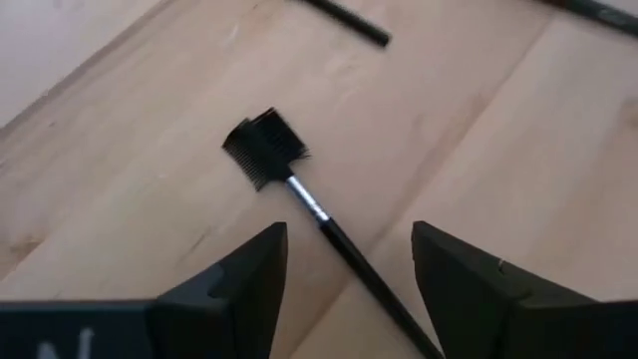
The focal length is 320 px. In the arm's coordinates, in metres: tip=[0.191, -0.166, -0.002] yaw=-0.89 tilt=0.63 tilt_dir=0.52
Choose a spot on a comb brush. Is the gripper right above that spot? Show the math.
Comb brush: at (309, 198)
Spot straight below the gripper: (345, 241)
Offset right in the picture ≈ -0.014 m
Offset up in the picture ≈ 0.016 m
Picture right, in the arm's axes = (cos(yaw), sin(yaw)) = (cos(-0.89), sin(-0.89)) = (0.629, -0.777)
Picture up, in the arm's axes = (-sin(yaw), cos(yaw)) = (0.777, 0.629)
Move = offset right × picture right + offset up × picture up = -0.014 × (0.629, -0.777) + 0.016 × (0.777, 0.629) = (0.004, 0.021) m
New position = tip + move = (0.191, -0.166) + (0.004, 0.021) = (0.195, -0.145) m
Length of the move = √(0.004² + 0.021²) = 0.021 m
Lined up (within 0.02 m)? 0.021 ≥ 0.02, so no
